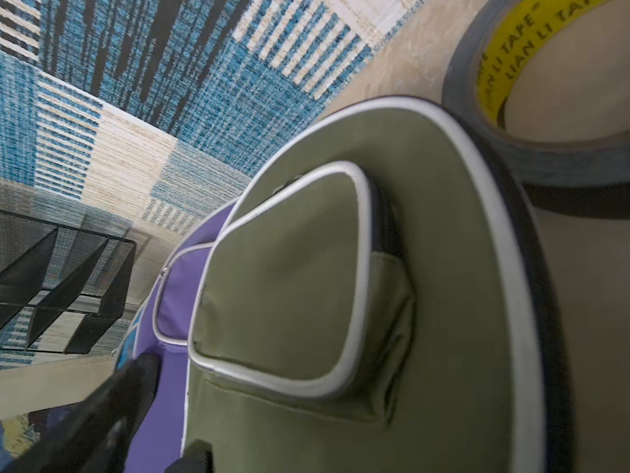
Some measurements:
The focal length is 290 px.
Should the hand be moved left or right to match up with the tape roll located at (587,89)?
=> right
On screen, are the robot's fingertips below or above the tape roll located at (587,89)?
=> below
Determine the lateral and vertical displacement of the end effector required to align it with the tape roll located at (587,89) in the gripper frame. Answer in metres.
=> right by 0.126 m / up by 0.076 m
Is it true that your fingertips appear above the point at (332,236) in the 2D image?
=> no
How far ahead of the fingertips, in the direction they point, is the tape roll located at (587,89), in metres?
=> 0.066 m
